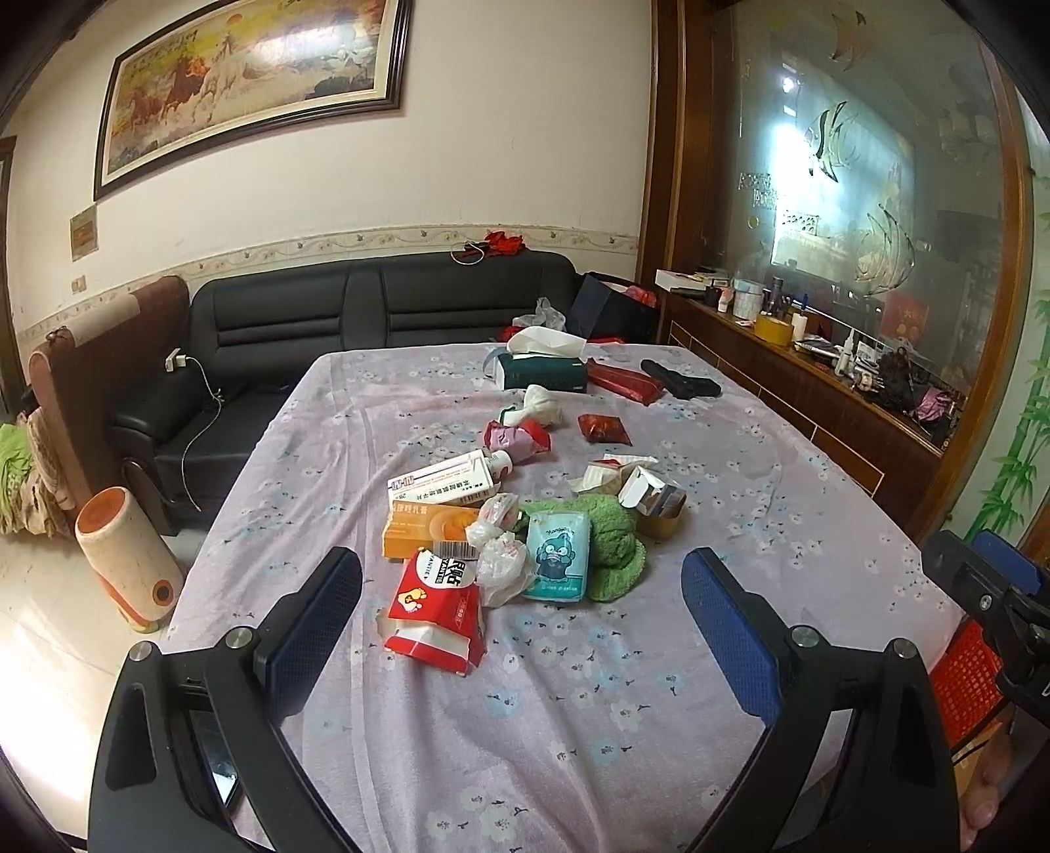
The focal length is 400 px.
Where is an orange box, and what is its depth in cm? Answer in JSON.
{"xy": [413, 525], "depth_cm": 36.1}
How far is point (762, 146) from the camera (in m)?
0.89
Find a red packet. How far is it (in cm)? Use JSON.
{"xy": [435, 611], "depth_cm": 27.5}
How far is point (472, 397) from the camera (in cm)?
62.4
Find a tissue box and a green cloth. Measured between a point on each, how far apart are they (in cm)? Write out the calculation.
Tissue box: pixel (516, 371), depth: about 65.2 cm
Green cloth: pixel (617, 555), depth: about 34.8 cm
Offset across the image: about 23.5 cm
Depth offset = 65.2 - 34.8 = 30.4 cm
Total distance = sqrt(offset across the image^2 + depth offset^2) = sqrt(23.5^2 + 30.4^2) = 38.4 cm
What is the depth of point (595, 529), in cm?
34.5
